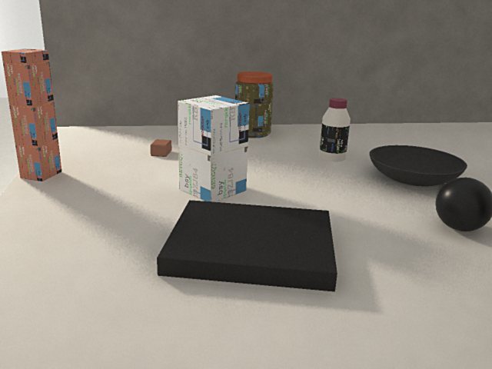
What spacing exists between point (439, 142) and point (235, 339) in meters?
0.74

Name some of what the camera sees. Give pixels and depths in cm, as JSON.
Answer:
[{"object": "bowl", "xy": [417, 164], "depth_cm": 79.7}, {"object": "block", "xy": [161, 147], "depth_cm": 81.0}]

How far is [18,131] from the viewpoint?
2.196 ft

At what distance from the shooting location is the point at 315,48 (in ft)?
3.50

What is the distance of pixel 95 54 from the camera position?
3.241ft

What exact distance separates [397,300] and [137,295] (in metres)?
0.24

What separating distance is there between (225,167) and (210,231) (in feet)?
0.47

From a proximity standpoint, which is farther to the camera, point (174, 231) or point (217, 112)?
point (217, 112)

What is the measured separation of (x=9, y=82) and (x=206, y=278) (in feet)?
1.35

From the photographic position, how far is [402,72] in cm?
112.5

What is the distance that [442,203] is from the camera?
56.8 centimetres

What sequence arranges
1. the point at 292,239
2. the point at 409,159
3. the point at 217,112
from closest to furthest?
the point at 292,239 < the point at 217,112 < the point at 409,159

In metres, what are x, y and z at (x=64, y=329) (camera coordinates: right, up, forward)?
(-0.150, -0.120, 0.387)

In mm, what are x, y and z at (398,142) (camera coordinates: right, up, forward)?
(311, 85, 955)

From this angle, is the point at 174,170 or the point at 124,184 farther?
the point at 174,170

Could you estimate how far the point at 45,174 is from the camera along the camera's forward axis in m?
0.69

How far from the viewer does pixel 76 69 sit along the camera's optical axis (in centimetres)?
99.2

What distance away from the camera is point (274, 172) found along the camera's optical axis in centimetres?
76.1
